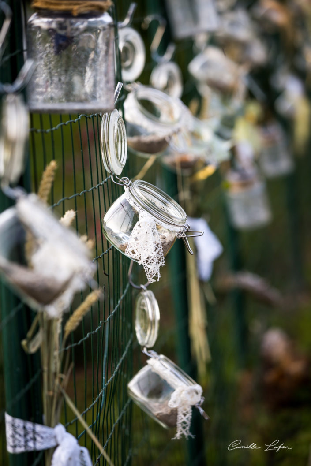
Input: How wide is the metal clasp on jar located at 187,236 from the gripper's point of view? (in centimetres) Round it.
Output: about 3 centimeters
Input: Can the hand, opened 3.9 centimeters, get around the clear glass jar with lid located at 138,207? Yes or no?
Output: no
Input: Can you estimate how wide the small glass jar located at 71,62 actually is? (in centimetres) Round it.
Output: about 7 centimeters
